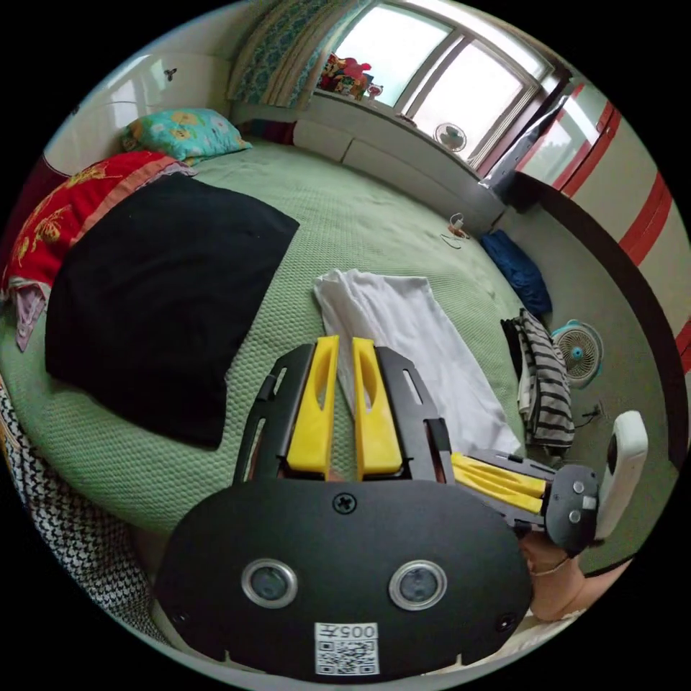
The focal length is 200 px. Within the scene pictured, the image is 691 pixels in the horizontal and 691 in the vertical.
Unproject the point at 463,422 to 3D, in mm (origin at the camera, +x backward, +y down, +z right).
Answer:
(-308, 124, 200)

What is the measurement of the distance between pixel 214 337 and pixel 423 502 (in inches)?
9.48

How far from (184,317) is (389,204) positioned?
1.022 metres

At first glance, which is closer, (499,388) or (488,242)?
(499,388)

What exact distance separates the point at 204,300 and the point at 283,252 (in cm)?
17.8

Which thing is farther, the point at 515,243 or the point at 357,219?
the point at 515,243

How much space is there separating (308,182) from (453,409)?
2.825ft

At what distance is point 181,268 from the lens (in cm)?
19.1

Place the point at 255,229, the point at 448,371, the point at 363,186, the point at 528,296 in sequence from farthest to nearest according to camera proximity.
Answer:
the point at 528,296 > the point at 363,186 > the point at 448,371 > the point at 255,229

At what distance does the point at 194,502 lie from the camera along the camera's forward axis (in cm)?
14.2

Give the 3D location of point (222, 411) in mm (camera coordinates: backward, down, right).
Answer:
(-195, 67, -141)

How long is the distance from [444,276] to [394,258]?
0.199m

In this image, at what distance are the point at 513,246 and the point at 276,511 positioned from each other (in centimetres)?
196.2

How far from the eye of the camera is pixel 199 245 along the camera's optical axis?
0.215 m

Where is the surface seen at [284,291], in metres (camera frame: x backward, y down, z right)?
(-0.298, -0.092, -0.101)

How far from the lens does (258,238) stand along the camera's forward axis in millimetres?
291

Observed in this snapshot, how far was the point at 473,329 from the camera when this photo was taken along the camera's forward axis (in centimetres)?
49.2

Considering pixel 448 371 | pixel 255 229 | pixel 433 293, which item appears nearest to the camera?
pixel 255 229

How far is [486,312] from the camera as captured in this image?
1.963ft

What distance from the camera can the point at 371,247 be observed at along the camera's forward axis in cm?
47.8

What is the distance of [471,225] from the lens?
1421 mm

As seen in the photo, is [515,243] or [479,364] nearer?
[479,364]

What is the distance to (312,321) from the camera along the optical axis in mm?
298
